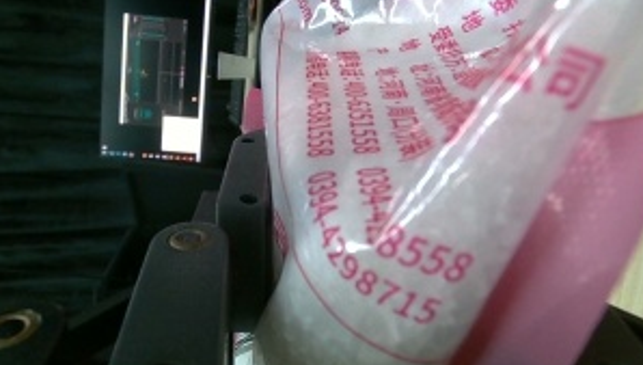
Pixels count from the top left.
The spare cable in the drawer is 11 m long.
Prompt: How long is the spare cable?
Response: The spare cable is 11 m long.

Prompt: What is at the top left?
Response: It is a lit computer screen, seen turned on its side.

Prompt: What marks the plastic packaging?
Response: It has red printed Chinese characters and numbers on it.

Prompt: please estimate depth for pixel column 20, row 98
Response: 210 cm

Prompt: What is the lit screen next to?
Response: A dark curtain or cloth

